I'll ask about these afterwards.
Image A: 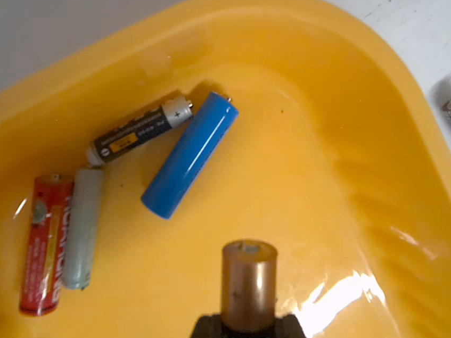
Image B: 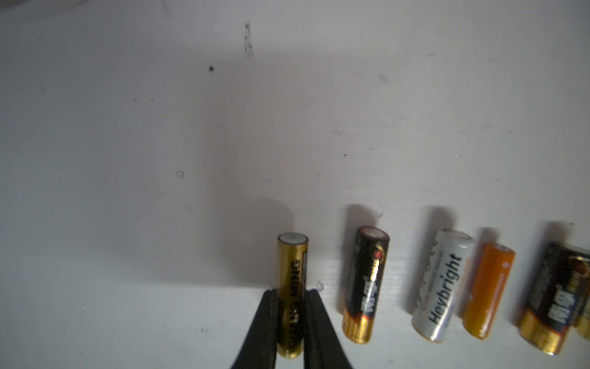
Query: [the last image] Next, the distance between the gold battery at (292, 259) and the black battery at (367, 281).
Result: 1.4 inches
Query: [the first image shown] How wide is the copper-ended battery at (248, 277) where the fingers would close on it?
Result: 0.5 inches
